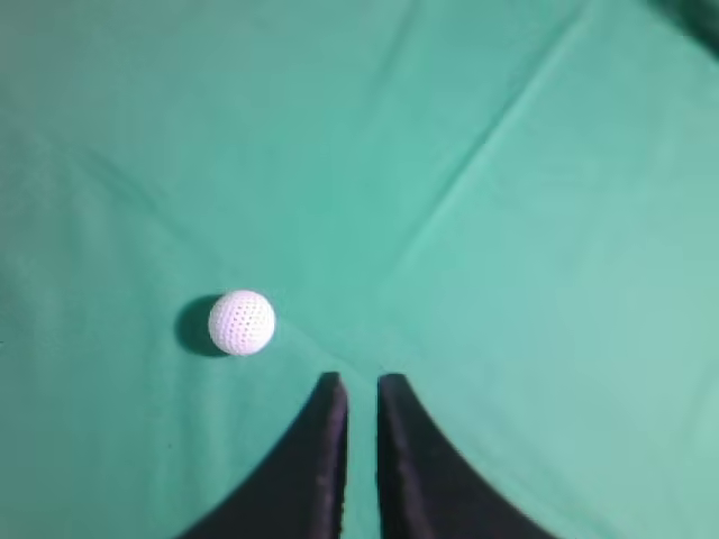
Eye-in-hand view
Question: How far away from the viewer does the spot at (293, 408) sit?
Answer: 34.9 centimetres

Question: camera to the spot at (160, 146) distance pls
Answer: 37.0 centimetres

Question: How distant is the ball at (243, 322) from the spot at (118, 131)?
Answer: 16.0 centimetres

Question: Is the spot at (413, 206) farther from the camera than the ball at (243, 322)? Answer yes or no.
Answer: yes

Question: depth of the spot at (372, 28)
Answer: 39.9 centimetres

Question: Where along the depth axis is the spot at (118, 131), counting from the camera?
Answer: 36.8 centimetres

